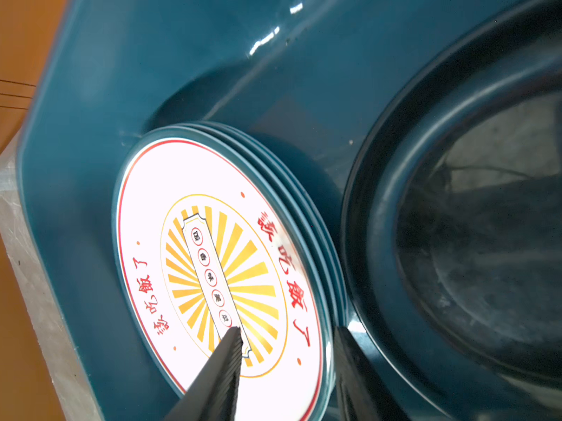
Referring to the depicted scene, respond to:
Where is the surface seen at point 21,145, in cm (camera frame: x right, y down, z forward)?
(-15.4, -3.6, 14.3)

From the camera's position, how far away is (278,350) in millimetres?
131

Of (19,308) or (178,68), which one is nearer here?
(178,68)

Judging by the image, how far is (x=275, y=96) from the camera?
0.126 metres

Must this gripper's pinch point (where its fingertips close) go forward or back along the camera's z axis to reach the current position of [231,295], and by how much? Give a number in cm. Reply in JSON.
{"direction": "forward", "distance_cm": 4.8}

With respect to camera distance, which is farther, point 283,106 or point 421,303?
point 283,106

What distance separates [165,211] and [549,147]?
18.7 cm

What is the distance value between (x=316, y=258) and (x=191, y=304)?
0.113 meters

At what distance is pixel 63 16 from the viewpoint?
94 millimetres

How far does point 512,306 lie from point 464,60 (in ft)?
0.277

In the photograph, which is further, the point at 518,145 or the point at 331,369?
the point at 331,369

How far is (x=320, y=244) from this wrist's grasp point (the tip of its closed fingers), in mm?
38

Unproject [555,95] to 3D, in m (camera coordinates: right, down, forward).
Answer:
(0.081, -0.032, 0.067)

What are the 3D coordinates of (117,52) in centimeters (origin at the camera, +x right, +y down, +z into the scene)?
(-7.5, -6.8, 10.8)

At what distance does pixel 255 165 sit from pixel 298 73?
1.99 inches

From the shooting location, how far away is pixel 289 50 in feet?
0.376

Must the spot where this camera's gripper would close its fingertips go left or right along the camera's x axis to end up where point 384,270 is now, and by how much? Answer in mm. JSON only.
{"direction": "right", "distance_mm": 43}

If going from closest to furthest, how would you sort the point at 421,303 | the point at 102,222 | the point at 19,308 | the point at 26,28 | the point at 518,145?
the point at 518,145 → the point at 421,303 → the point at 102,222 → the point at 26,28 → the point at 19,308

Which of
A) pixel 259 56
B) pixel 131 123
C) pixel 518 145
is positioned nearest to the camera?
pixel 518 145

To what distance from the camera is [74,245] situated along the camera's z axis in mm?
182

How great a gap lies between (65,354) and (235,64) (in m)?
0.595

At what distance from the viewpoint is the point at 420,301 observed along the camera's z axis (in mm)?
100

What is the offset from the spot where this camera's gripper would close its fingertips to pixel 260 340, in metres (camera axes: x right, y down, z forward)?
(-0.013, 0.022, 0.042)

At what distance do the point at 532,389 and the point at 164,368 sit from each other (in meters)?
0.216

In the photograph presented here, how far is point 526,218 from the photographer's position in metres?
0.081

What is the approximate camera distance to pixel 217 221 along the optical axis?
0.137m

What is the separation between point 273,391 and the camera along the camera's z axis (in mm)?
135
